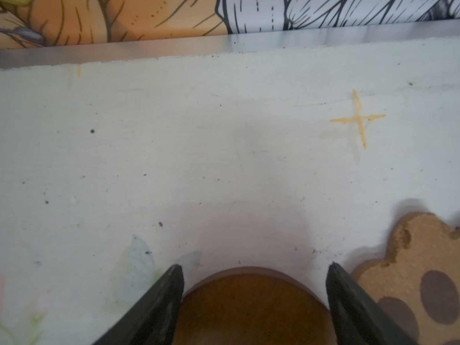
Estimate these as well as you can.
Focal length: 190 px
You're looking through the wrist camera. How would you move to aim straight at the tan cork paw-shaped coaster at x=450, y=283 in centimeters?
10.5 cm right and 1.1 cm down
